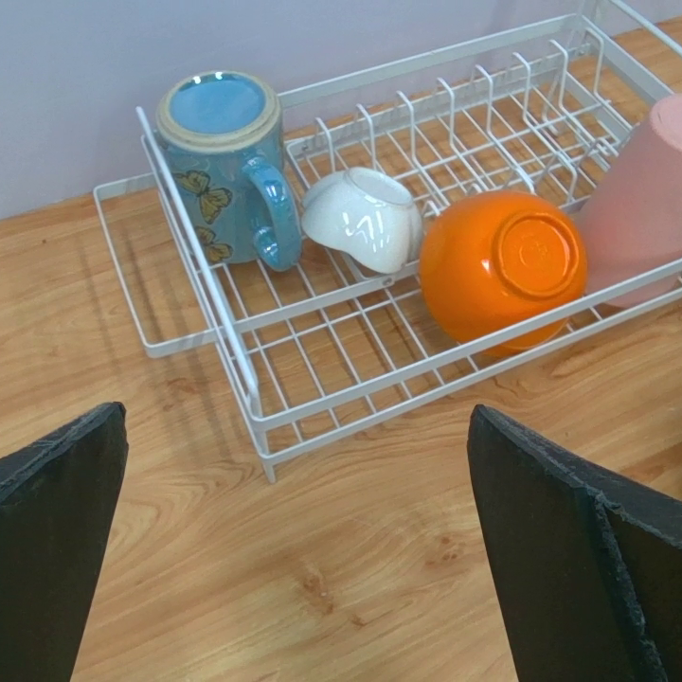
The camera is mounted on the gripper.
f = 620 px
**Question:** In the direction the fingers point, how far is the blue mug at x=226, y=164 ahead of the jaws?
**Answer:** 0.265 meters

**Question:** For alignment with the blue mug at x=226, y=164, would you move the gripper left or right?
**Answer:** left

